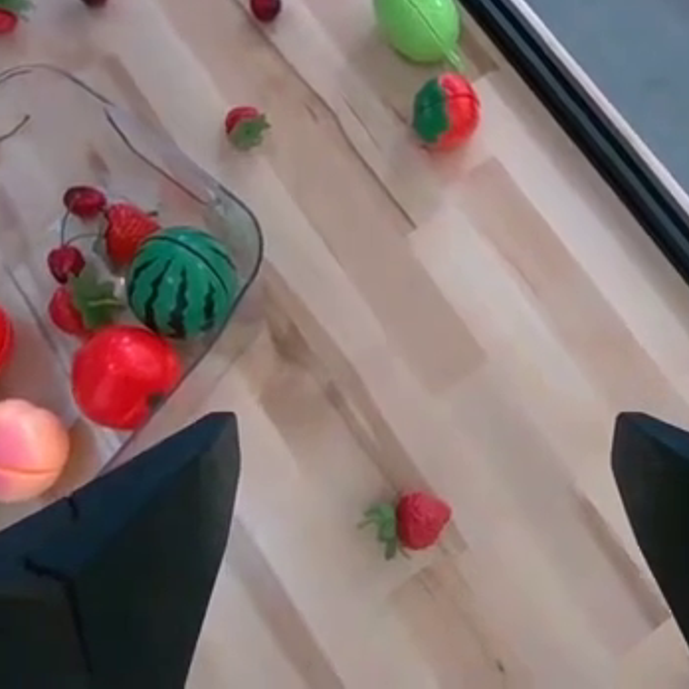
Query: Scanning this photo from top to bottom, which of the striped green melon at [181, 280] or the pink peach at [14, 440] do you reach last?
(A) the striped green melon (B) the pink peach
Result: (B) the pink peach
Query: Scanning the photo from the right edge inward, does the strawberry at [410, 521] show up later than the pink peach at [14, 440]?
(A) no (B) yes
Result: (A) no
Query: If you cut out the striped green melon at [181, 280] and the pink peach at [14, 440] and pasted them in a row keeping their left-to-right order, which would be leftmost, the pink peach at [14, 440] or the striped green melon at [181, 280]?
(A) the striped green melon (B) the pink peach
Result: (B) the pink peach
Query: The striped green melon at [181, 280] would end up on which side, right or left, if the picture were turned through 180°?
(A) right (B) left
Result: (A) right
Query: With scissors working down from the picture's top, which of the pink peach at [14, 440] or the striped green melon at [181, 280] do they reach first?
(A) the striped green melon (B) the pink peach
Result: (A) the striped green melon
